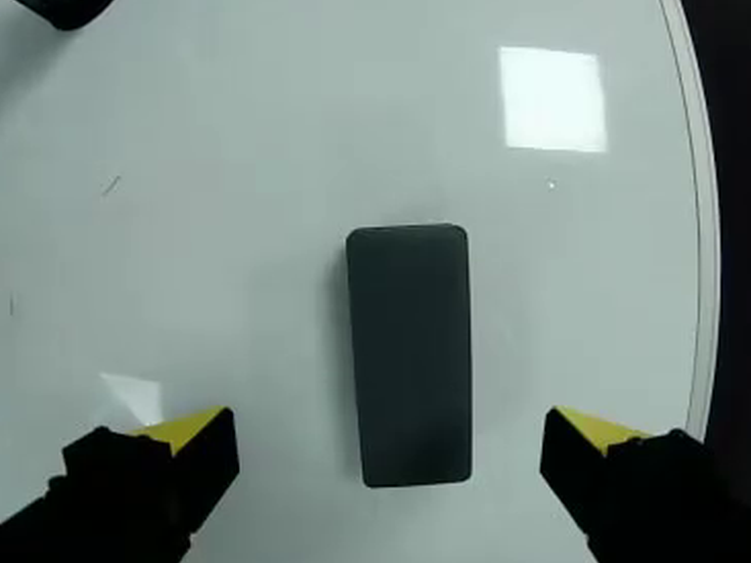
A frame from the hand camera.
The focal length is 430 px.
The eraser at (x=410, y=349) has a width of 4.7 centimeters.
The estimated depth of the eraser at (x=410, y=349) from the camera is 16.6 centimeters.
